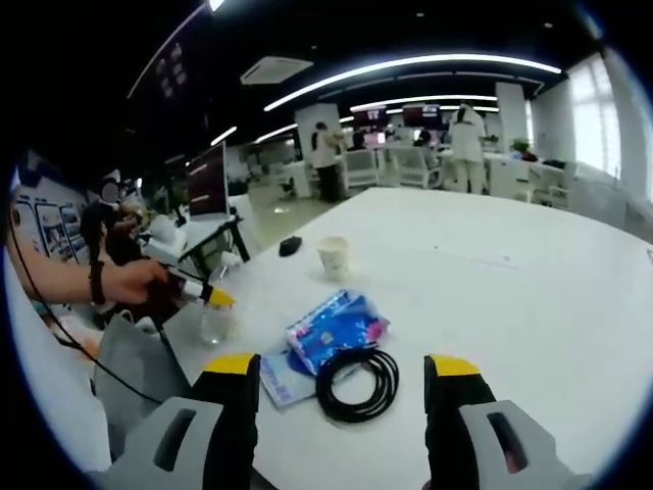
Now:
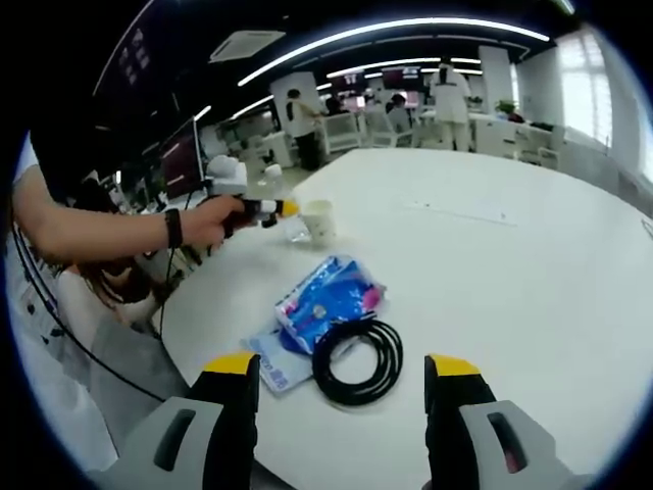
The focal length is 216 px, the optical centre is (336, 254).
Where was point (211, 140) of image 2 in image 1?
[234, 161]
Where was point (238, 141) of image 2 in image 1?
[259, 165]
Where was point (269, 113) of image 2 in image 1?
[292, 141]
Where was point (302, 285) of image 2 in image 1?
[313, 313]
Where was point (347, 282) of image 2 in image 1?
[354, 314]
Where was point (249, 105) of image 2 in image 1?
[273, 131]
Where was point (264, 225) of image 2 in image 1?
[281, 254]
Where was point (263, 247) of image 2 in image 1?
[279, 275]
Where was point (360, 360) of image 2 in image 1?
[360, 384]
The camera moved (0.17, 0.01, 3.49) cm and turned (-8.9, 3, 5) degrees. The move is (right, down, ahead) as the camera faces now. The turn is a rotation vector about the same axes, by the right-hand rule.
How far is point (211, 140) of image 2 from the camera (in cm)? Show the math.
Match in image 1: (234, 161)
Lens distortion: too large to triangulate
Depth by eye ≈ 412.2 cm
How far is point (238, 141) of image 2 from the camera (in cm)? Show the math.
Match in image 1: (259, 165)
Lens distortion: too large to triangulate
Depth by eye ≈ 430.8 cm
